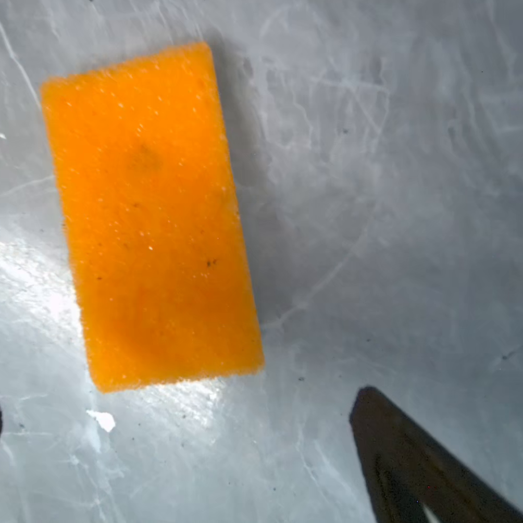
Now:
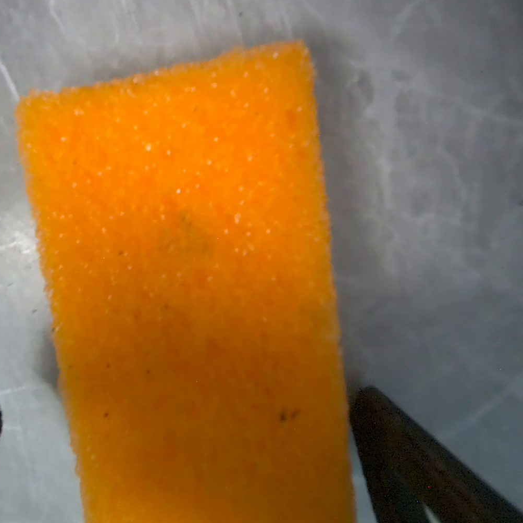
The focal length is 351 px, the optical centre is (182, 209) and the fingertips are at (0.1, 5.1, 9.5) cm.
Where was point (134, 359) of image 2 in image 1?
[116, 238]
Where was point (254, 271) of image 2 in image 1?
[185, 174]
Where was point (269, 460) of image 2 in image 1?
[201, 294]
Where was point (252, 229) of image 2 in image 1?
[183, 149]
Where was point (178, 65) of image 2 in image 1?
[136, 58]
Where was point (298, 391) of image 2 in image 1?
[216, 246]
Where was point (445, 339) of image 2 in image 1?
[309, 222]
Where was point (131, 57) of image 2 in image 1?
[104, 56]
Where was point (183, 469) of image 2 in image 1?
[149, 309]
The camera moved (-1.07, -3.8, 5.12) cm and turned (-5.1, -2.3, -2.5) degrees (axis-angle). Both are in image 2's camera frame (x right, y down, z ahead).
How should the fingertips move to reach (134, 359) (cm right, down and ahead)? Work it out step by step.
Same point in image 1: (116, 238)
Lens distortion: small
Corrected for the turn = (116, 238) rotated by (5.1, 2.3, 2.5) degrees = (130, 204)
Shift in y = 204 - 359 = -155 px
Pixels from centre = 204 - 209 = -5 px
Depth = (focal length · move down - pixels from centre · move ahead) / shift = (351 · (-3.8) - (-5) · 5.12) / (-155) = (-1333.8 - (-25.6)) / (-155) = -1308.2 / (-155) = 8.4 cm
Right of the camera ≈ -1.1 cm
Down from the camera ≈ 3.3 cm
From the fingertips = (right, down, depth) - fingertips = (-1.1, 3.3, 8.4) - (0.1, 5.1, 9.5) = (-1.2, -1.8, -1.1) cm
Would the fingertips close on that exact spot? no
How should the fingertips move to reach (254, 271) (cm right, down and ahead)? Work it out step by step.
Same point in image 1: (185, 174)
Lens distortion: small
Corrected for the turn = (185, 174) rotated by (5.1, 2.3, 2.5) degrees = (201, 142)
Shift in y = 142 - 271 = -129 px
Pixels from centre = 142 - 209 = -67 px
Depth = (focal length · move down - pixels from centre · move ahead) / shift = (351 · (-3.8) - (-67) · 5.12) / (-129) = (-1333.8 - (-343.04)) / (-129) = -990.76 / (-129) = 7.7 cm
Right of the camera = (x - centre x) · depth / focal length = (254 - 182) · 7.7 / 351 = 1.6 cm
Down from the camera = (y - centre y) · depth / focal length = (271 - 209) · 7.7 / 351 = 1.4 cm
From the fingertips = (right, down, depth) - fingertips = (1.6, 1.4, 7.7) - (0.1, 5.1, 9.5) = (1.5, -3.7, -1.8) cm
Would the fingertips close on that exact spot? no
